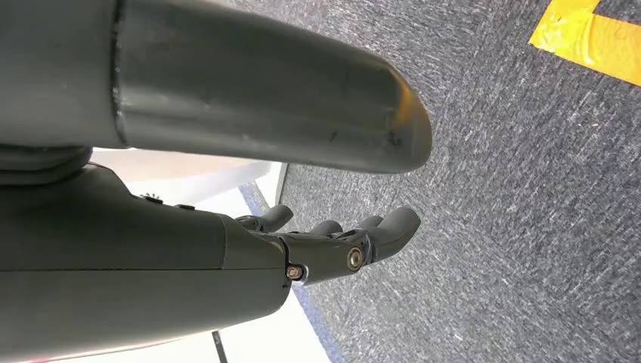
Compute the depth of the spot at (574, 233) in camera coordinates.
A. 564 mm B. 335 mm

B. 335 mm

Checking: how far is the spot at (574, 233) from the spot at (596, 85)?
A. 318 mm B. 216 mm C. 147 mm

C. 147 mm

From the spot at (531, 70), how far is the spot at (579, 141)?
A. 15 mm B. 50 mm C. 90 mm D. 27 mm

C. 90 mm

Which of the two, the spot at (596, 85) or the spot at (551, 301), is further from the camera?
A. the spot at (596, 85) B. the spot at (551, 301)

B. the spot at (551, 301)

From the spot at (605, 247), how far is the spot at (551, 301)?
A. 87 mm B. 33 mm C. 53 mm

A. 87 mm

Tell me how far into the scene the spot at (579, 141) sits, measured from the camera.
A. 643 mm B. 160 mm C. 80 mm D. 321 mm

D. 321 mm

